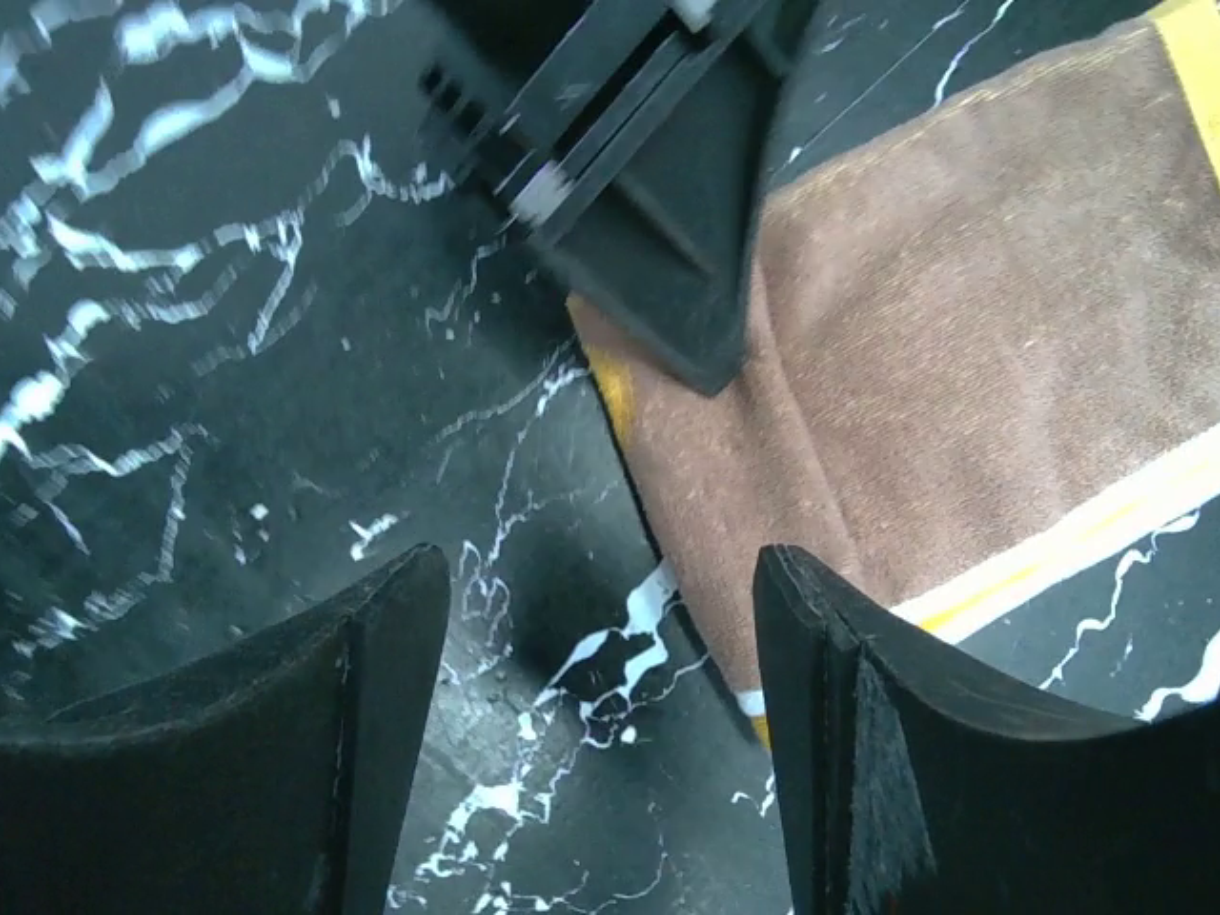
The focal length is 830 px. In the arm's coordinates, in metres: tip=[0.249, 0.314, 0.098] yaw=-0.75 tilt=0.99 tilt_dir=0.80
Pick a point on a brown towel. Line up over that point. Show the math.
Brown towel: at (1068, 325)
Going straight down, the gripper lands at: (600, 561)
Offset right in the picture ≈ 0.130 m
Offset up in the picture ≈ 0.065 m
Picture right, in the arm's axes = (cos(yaw), sin(yaw)) = (cos(-0.75), sin(-0.75)) = (0.732, -0.682)
Picture up, in the arm's axes = (-sin(yaw), cos(yaw)) = (0.682, 0.732)
Move = offset right × picture right + offset up × picture up = 0.130 × (0.732, -0.682) + 0.065 × (0.682, 0.732) = (0.139, -0.041) m
Target = tip + move = (0.249, 0.314) + (0.139, -0.041) = (0.388, 0.273) m
Distance to move = √(0.139² + (-0.041)²) = 0.145 m
Lined up to begin with (within 0.02 m)? 0.145 ≥ 0.02, so no
